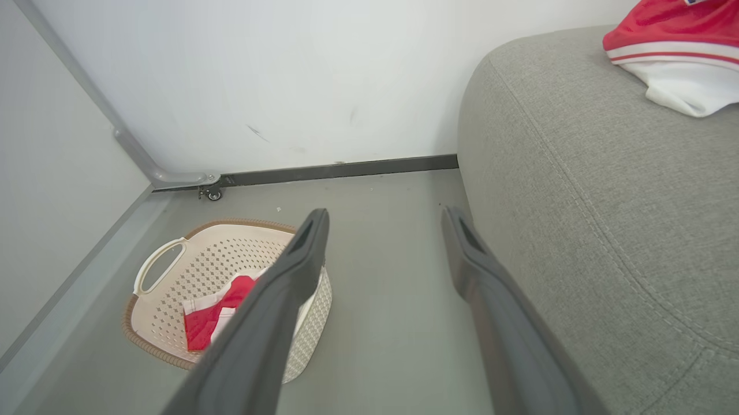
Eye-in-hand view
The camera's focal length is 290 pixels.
lens-to-pixel column 528, row 387 distance: 0.055 metres.
pixel column 84, row 271 depth estimate: 0.603 metres.
distance camera to pixel column 152, row 134: 0.736 metres.
range to pixel column 107, row 329: 0.577 metres.
distance camera to pixel column 78, row 291: 0.594 metres.
pixel column 224, row 384 vs pixel column 399, row 372 nearer: Pixel column 224, row 384.
measured distance pixel column 528, row 387 to pixel column 399, row 372: 0.460 metres.
pixel column 107, row 329 distance from pixel column 224, row 384: 0.780 metres.
